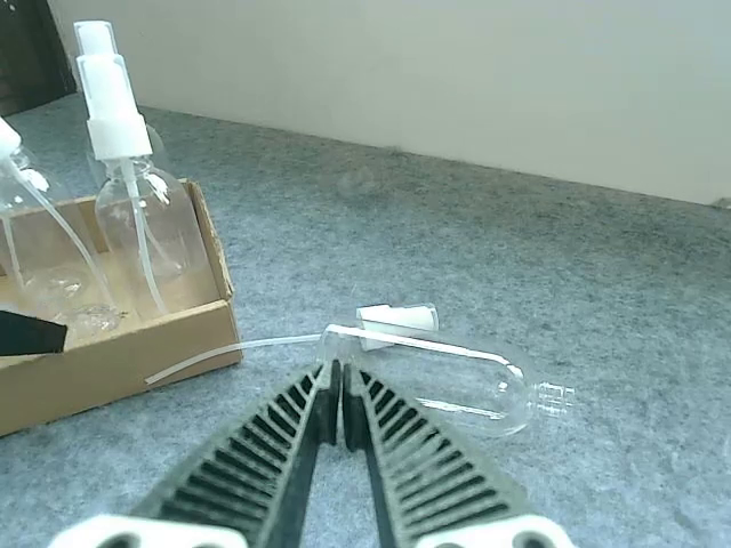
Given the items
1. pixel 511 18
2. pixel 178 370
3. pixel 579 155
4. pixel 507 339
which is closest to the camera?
pixel 178 370

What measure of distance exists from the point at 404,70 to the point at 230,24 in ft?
0.611

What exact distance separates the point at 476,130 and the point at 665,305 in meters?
0.215

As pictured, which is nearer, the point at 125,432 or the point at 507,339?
the point at 125,432

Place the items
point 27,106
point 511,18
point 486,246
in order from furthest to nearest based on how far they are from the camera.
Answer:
point 27,106 > point 511,18 > point 486,246

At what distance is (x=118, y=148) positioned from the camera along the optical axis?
0.698 ft

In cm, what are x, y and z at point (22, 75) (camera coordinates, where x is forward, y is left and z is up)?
(60.5, 42.0, 23.5)

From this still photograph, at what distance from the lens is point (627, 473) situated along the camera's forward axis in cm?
21.2

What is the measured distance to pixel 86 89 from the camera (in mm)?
211

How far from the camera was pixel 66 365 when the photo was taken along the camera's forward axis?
22.5 centimetres

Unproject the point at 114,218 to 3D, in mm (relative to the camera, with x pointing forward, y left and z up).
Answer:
(229, 117, 25)

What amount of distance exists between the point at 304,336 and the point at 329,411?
16.7 centimetres

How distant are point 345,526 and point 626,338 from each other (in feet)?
0.573

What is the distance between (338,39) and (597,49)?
0.214 m

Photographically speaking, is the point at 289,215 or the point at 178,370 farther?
the point at 289,215

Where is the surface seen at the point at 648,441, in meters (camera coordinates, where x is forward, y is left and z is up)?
(0.224, -0.117, -0.072)

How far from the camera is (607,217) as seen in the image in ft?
1.223

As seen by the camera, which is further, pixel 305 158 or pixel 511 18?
pixel 305 158

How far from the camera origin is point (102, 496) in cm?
21.1

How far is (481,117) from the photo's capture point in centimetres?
42.8

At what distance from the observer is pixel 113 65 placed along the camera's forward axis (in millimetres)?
210

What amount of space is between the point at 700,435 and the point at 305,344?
19.0cm

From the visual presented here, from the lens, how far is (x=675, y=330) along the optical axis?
0.278 m
